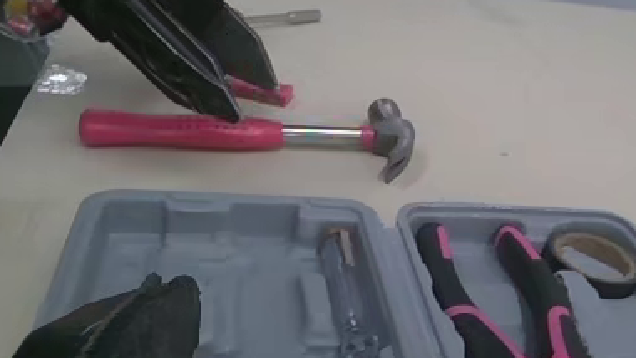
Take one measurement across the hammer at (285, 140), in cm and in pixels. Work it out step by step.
Real size ~ 17.4 cm
Endpoints: (81, 140), (414, 140)
Size in pixels = 414 - 81 = 333 px
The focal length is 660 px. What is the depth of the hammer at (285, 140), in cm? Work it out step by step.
Distance = focal length * real size / size in pixels = 660 * 17.4 / 333 = 34.5 cm
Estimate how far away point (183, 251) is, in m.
0.26
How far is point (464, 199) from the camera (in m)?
0.35
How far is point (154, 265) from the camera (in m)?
0.25
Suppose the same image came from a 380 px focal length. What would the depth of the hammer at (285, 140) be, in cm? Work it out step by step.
Distance = focal length * real size / size in pixels = 380 * 17.4 / 333 = 19.9 cm
